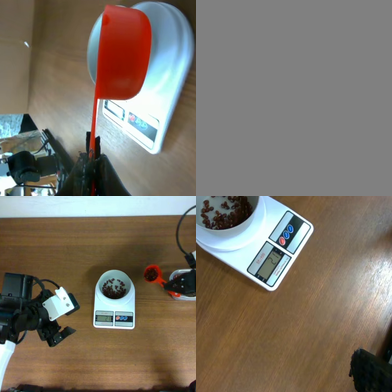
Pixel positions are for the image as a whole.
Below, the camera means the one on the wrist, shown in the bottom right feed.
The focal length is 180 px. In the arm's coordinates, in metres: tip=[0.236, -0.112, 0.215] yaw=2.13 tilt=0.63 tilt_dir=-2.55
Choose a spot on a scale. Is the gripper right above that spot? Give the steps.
Scale: pixel (271, 256)
Where the gripper would land: (273, 335)
Error right in the image: about -0.004 m
Error up in the image: about 0.142 m
Image right, in the arm's axes = (cos(yaw), sin(yaw)) = (cos(2.13), sin(2.13)) = (-0.531, 0.848)
Image up, in the arm's axes = (-sin(yaw), cos(yaw)) = (-0.848, -0.531)
Move = error right * image right + error up * image up = -0.004 * (-0.531, 0.848) + 0.142 * (-0.848, -0.531) = (-0.118, -0.079) m
Goal = tip + move = (0.236, -0.112) + (-0.118, -0.079) = (0.118, -0.191) m
Distance to move = sqrt((-0.118)^2 + (-0.079)^2) = 0.142 m
Lined up (within 0.02 m)? 0.142 >= 0.02, so no
